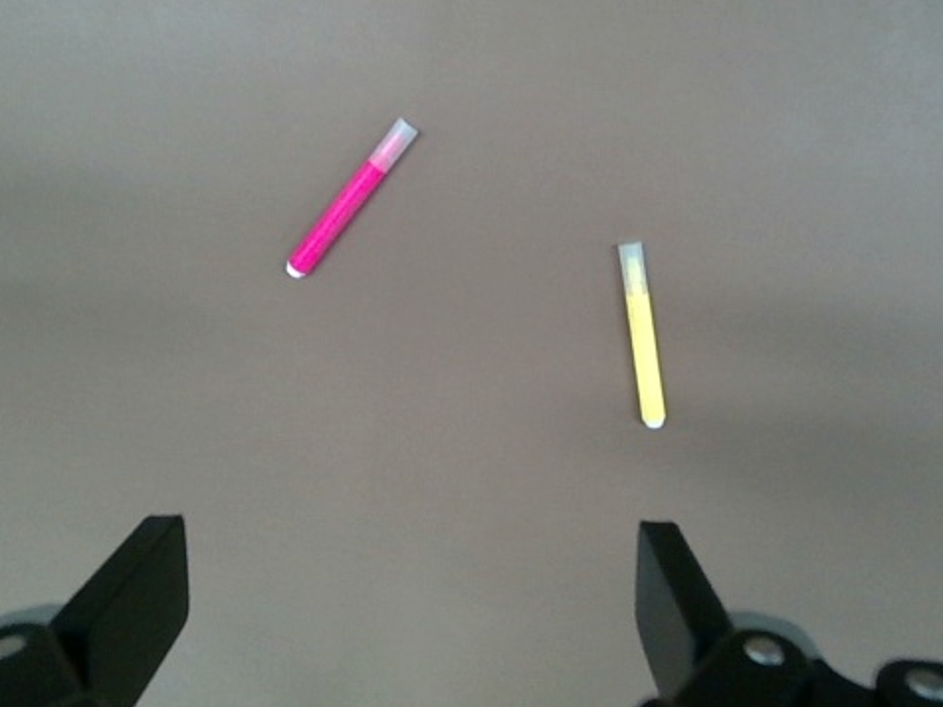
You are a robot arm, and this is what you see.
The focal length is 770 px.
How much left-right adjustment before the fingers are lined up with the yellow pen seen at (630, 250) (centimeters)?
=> right: 12.3 centimeters
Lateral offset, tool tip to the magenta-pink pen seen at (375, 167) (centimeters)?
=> left: 5.0 centimeters
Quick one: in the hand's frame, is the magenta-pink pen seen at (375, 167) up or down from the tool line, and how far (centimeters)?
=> up: 8.0 centimeters
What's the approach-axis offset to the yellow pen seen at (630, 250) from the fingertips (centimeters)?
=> 36.1 centimeters
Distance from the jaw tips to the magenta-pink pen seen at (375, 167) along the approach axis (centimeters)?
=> 36.4 centimeters
